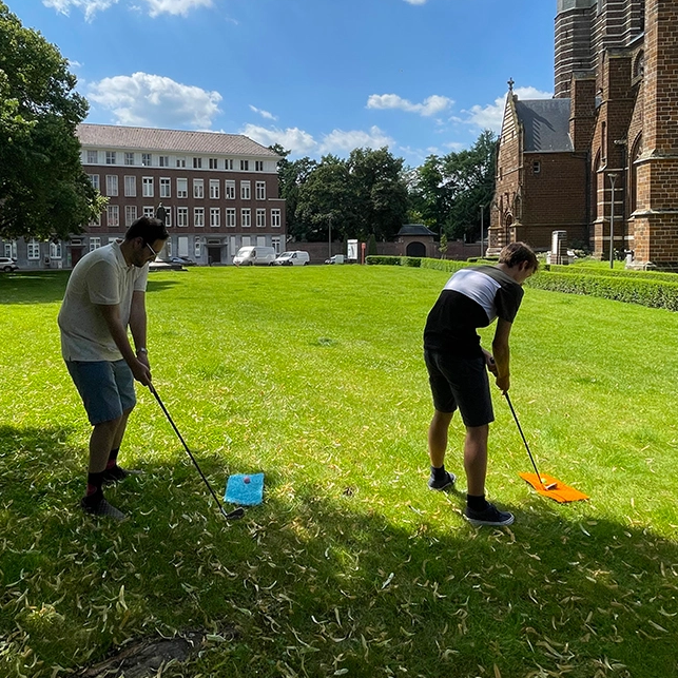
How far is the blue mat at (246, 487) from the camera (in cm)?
416.4
